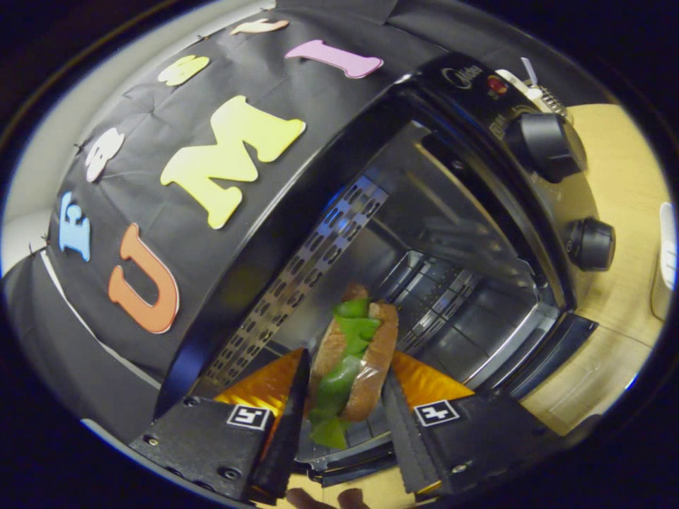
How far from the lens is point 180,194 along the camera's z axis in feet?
1.541

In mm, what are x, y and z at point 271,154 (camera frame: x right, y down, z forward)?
(-159, -274, 480)

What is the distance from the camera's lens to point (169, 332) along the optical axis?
49.4 centimetres

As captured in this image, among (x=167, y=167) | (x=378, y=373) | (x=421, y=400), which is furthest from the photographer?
(x=167, y=167)

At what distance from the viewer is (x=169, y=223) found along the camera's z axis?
47.2cm

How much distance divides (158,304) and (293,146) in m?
0.617

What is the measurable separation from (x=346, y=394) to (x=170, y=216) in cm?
61.8

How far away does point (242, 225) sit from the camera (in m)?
0.497

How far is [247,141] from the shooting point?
0.470 m

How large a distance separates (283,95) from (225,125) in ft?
0.597

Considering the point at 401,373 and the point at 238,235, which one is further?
the point at 238,235

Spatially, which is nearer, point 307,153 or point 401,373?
point 401,373

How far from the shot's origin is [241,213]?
1.620 feet

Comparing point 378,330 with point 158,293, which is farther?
point 158,293

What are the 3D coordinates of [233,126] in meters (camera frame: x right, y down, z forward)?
(-0.273, -0.388, 0.460)

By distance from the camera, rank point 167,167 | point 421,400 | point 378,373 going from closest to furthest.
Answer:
1. point 421,400
2. point 378,373
3. point 167,167

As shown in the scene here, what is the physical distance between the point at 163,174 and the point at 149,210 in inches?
4.74

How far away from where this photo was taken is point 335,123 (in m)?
0.475

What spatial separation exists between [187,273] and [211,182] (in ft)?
0.893

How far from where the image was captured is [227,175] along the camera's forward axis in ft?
1.570

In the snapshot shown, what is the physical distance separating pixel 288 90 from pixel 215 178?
33.9 cm

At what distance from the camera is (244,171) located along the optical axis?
18.94 inches

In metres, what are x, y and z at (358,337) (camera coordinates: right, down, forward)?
(0.011, 0.052, 0.118)
